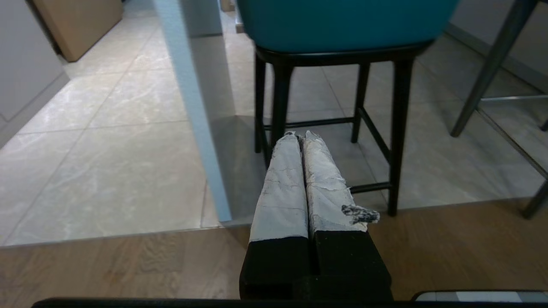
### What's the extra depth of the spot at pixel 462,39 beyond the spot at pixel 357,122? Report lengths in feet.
2.7 ft

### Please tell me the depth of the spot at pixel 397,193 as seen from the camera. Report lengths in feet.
2.8 ft

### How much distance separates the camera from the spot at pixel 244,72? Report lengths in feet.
5.6 ft

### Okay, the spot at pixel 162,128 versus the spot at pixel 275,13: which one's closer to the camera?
the spot at pixel 275,13

